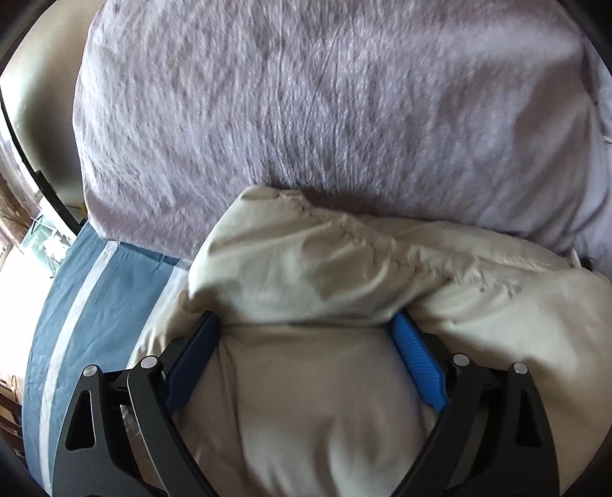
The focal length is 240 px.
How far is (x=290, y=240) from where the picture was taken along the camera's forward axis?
10.0 cm

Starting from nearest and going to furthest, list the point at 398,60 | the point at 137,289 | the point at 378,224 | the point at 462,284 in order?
the point at 398,60 → the point at 462,284 → the point at 378,224 → the point at 137,289

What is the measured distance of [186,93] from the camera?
0.097 meters

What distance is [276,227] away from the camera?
0.105m

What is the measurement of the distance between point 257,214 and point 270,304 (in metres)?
0.042

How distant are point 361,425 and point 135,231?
0.220 m

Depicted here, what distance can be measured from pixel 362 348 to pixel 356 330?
1.0 centimetres

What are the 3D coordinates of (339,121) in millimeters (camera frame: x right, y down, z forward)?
(15, -54, 91)

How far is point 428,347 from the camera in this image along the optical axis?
3.04 inches

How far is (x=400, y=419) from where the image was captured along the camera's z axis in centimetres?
7.6

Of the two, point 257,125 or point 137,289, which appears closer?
point 257,125

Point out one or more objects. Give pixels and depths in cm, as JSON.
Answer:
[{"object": "lavender pillow", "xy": [325, 96], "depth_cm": 8.5}, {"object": "beige padded garment", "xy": [306, 260], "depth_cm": 9.6}]

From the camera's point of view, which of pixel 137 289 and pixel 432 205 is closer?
pixel 432 205

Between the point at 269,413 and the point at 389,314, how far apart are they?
0.073m

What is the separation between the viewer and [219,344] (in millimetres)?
110

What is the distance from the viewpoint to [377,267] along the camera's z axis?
0.099 m

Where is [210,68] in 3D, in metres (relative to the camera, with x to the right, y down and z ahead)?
(-0.049, -0.092, 0.088)

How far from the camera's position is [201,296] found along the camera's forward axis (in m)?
0.107
